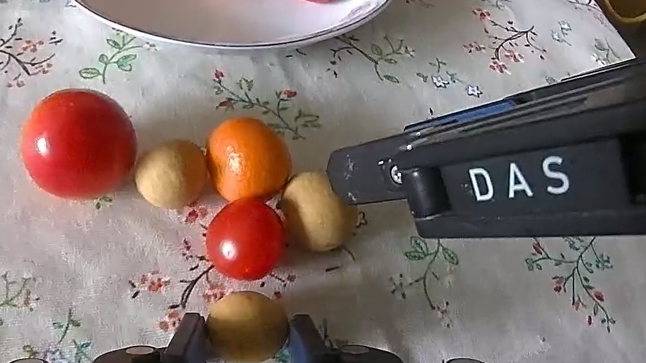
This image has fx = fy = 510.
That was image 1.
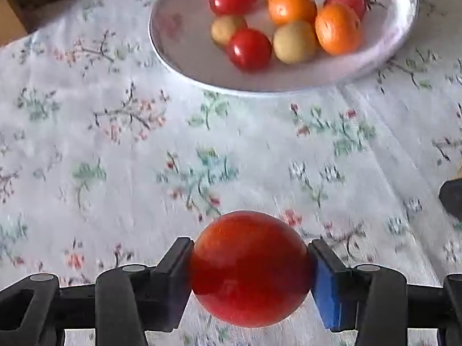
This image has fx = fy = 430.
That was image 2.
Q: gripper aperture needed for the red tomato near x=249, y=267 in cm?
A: 3.9 cm
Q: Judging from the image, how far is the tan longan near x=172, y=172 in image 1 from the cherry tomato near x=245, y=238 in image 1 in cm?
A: 3.7 cm
